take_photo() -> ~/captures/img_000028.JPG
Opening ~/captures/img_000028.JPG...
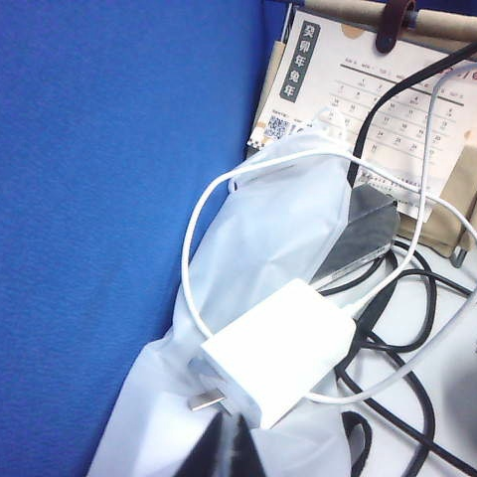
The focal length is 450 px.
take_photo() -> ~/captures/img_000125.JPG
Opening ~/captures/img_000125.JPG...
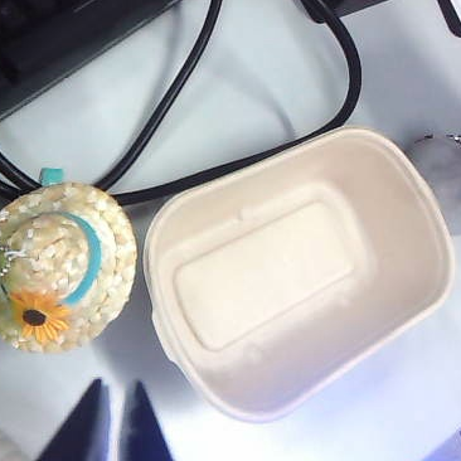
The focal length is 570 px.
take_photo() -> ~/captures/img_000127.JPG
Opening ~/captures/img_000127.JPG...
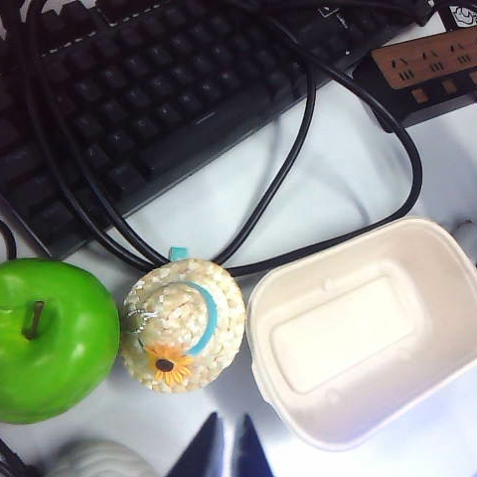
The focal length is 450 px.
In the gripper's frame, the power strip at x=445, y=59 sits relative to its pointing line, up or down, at 1.9 cm up.
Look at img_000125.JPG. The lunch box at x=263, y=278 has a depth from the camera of 33.6 cm.
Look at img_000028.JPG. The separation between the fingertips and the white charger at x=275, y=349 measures 11.7 cm.
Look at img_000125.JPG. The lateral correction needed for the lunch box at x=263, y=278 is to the right.
